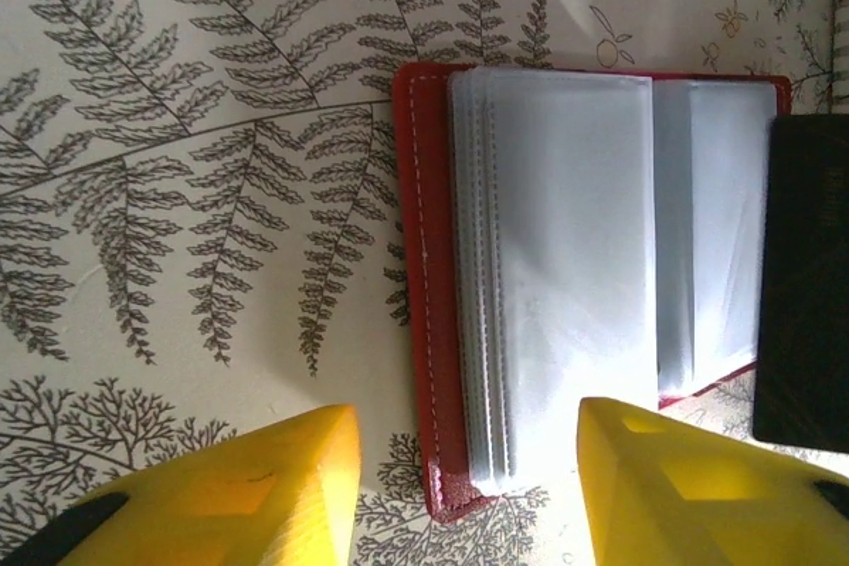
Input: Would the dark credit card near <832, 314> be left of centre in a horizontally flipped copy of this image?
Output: yes
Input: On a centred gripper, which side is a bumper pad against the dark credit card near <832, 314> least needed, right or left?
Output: left
